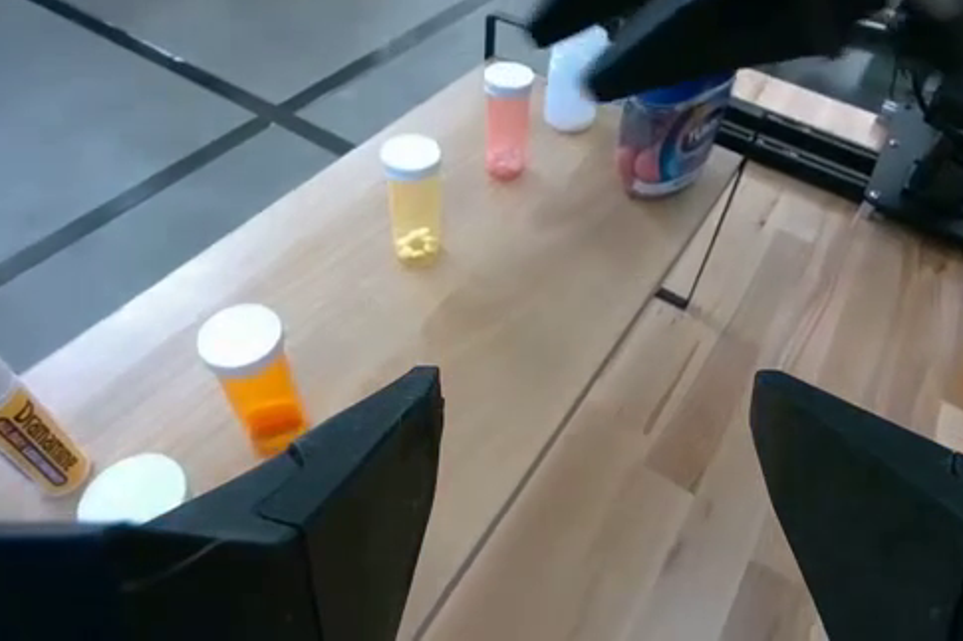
Suppose the picture is mirrored left-to-right. Is the white cap located at 136,491 then to the right or left of the yellowish bottle located at 410,151? Format: JSON
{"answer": "right"}
For a person standing opposite the camera and facing it, which side of the white cap located at 136,491 is the yellowish bottle located at 410,151 on from their point of view, right or left? Format: JSON
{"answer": "left"}
